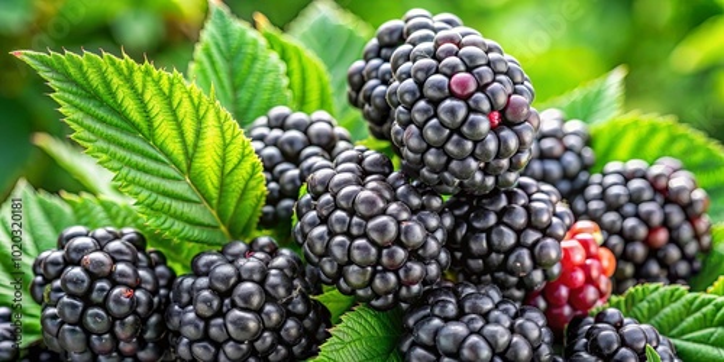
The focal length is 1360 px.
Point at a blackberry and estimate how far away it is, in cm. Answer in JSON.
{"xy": [461, 112], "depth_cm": 18.9}
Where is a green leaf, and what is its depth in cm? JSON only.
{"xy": [161, 144], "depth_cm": 20.5}
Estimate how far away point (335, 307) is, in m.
0.204
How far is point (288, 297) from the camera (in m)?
0.196
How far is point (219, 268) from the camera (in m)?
0.195
